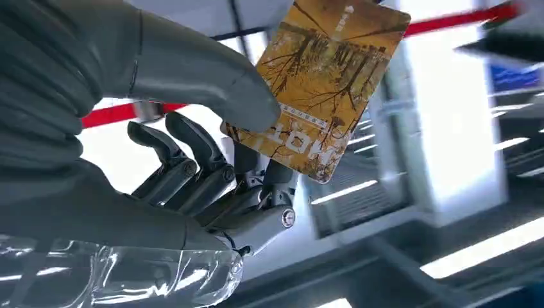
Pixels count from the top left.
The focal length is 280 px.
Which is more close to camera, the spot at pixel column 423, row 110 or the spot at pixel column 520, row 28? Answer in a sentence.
The closer one is the spot at pixel column 520, row 28.
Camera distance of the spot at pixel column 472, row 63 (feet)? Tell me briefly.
Maybe 9.0 ft.
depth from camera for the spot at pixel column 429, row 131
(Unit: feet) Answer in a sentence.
Its depth is about 9.2 ft.
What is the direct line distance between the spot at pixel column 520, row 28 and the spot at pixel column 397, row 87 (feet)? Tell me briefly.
roughly 5.9 ft
